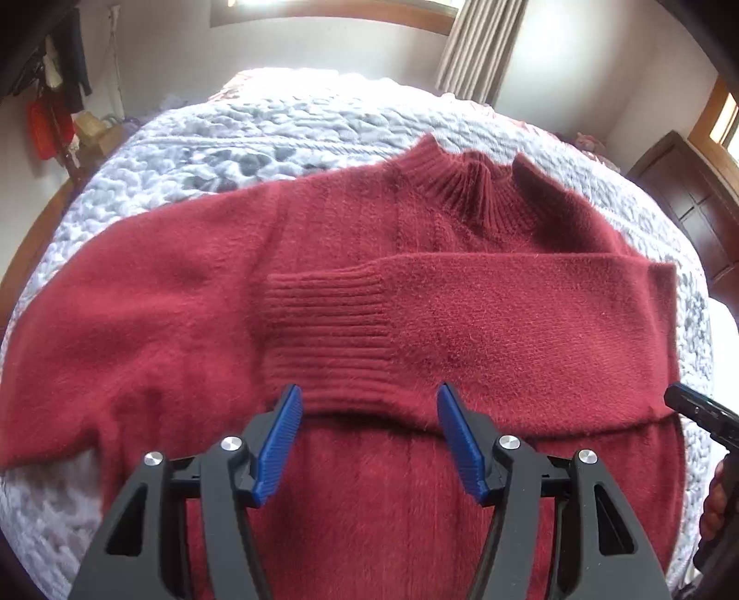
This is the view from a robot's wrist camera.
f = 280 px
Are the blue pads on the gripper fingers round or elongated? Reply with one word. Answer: Elongated
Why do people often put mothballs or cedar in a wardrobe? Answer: They help keep away moths whose larvae eat holes in wool and other natural fibres.
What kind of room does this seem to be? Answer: It looks like a bedroom with pale walls, a curtain and wooden-framed windows.
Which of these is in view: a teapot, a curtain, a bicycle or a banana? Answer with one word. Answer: Curtain
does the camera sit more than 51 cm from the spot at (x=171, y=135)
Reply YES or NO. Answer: NO
